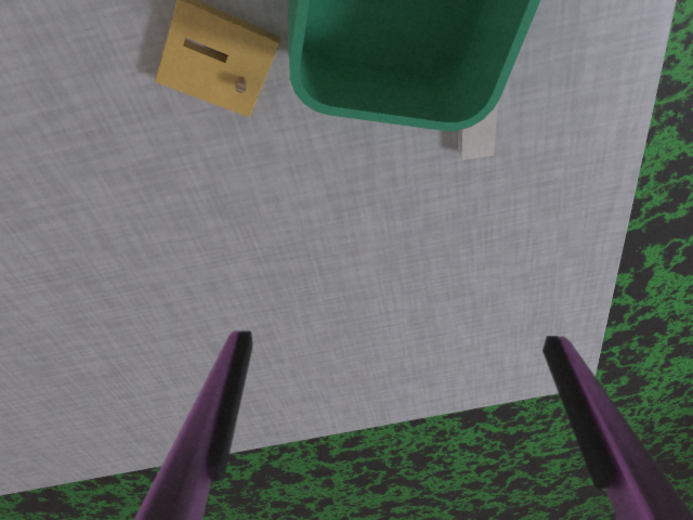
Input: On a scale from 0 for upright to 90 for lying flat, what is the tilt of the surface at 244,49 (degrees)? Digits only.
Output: 90
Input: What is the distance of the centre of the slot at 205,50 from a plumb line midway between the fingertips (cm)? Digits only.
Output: 8.3
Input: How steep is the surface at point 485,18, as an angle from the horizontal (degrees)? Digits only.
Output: 90
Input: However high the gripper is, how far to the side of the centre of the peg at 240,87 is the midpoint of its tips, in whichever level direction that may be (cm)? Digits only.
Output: 8.2
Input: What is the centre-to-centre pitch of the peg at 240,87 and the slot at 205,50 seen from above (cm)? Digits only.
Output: 2.7
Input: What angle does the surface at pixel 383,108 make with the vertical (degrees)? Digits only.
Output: 1
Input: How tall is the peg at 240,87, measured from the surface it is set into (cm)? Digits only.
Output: 0.9
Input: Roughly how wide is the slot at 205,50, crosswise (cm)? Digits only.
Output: 0.5
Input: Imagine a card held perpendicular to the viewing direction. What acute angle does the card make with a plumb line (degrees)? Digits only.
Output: 46
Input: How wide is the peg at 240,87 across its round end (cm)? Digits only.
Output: 0.7
